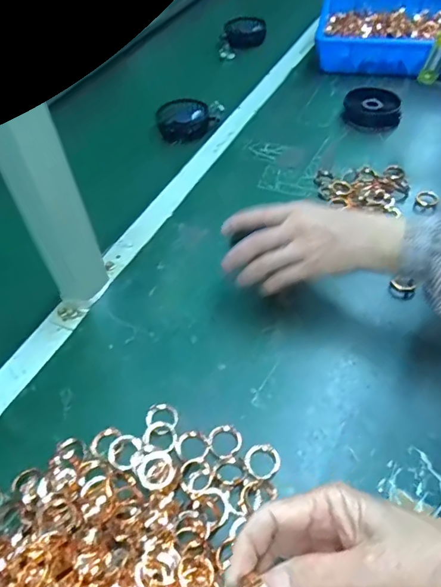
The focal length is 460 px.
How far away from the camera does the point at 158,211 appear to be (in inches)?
23.93

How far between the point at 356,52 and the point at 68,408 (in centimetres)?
71.5

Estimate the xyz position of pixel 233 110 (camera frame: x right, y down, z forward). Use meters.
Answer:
(0.022, -0.307, 0.775)

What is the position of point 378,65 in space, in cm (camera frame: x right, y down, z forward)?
(26.3, -37.9, 76.9)

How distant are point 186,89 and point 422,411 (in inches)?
27.49

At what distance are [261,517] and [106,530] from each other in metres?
0.13

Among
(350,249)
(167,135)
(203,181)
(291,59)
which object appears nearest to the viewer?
(350,249)

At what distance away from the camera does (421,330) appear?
1.551ft

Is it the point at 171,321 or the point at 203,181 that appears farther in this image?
the point at 203,181

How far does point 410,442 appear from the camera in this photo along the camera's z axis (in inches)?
15.47

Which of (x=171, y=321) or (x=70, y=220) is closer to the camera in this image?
(x=70, y=220)

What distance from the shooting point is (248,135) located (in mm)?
710

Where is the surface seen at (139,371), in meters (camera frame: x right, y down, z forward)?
(-0.080, 0.077, 0.456)

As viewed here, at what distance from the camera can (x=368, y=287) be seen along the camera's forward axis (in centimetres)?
51.0

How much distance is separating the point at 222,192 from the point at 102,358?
0.28 meters

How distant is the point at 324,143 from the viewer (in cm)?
67.6

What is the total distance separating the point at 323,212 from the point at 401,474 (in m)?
0.24

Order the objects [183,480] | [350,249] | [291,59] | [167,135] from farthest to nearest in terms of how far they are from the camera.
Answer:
[291,59] → [167,135] → [350,249] → [183,480]

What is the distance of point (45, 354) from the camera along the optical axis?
471 millimetres

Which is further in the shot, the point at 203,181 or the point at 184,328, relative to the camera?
the point at 203,181

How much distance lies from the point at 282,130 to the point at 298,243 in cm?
34.3

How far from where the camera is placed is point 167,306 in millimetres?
504

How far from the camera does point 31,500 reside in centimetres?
36.1
